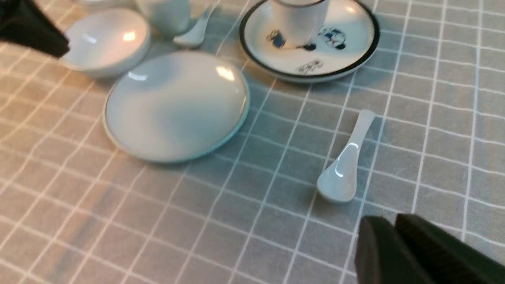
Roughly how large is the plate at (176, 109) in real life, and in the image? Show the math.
True size ≈ 17.5 cm
Edge pixels: (105, 126), (248, 88)
Size in the image = √((248 - 105)² + (126 - 88)²) = 148 px
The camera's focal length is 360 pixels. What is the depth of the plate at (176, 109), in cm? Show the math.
Depth = focal length · true size / size in the image = 360 · 17.5 / 148 = 42.6 cm
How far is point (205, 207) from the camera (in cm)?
38.1
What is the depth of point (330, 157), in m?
0.405
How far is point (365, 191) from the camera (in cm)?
38.0
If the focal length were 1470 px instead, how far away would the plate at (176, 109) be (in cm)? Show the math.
Depth = focal length · true size / size in the image = 1470 · 17.5 / 148 = 173.8 cm
